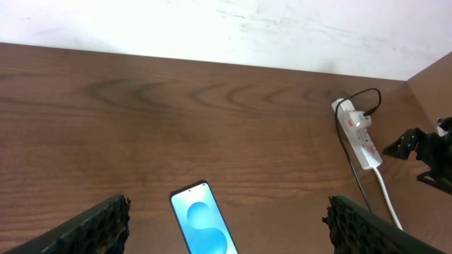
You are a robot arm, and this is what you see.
Should the hand be moved left or right to match up with the phone at x=203, y=226? Left
Does the hand have to go higher or lower in its camera image to point at the phone at x=203, y=226? Down
